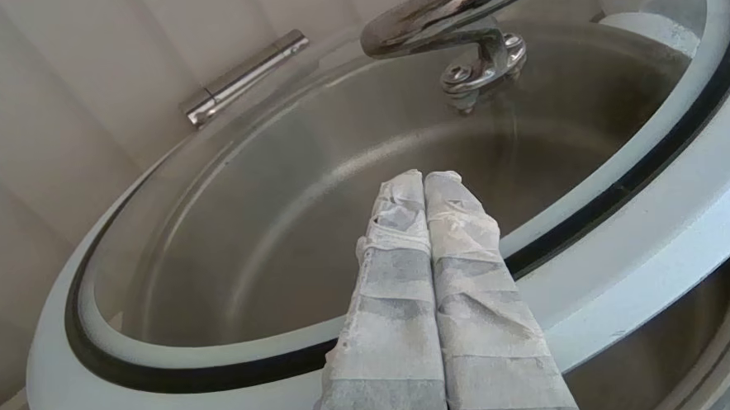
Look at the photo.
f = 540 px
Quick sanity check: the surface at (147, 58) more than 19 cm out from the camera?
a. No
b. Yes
b
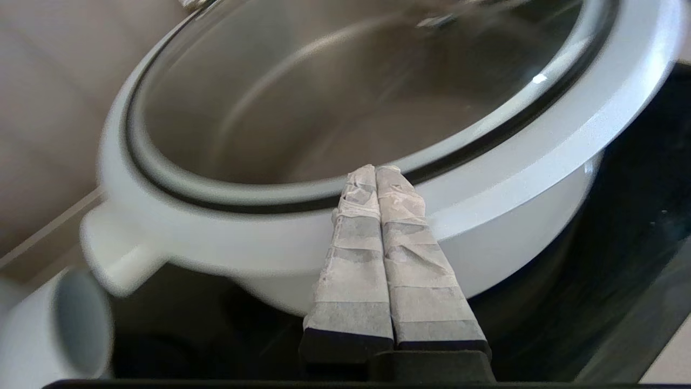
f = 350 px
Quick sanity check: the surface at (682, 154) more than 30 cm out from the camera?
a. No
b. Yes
a
